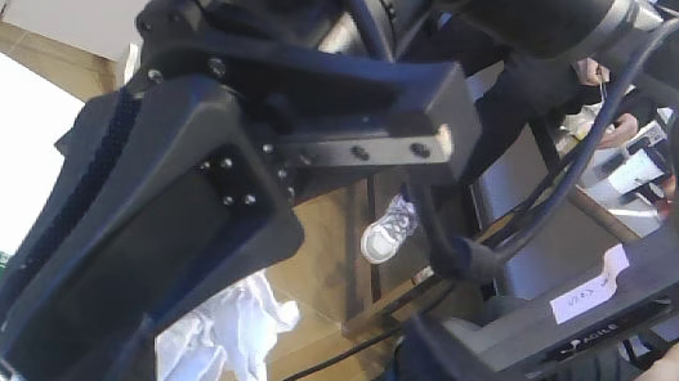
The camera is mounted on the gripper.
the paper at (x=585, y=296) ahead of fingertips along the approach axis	27.5 cm
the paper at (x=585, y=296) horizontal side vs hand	Right
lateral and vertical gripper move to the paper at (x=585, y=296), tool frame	20.8 cm right, then 14.4 cm down
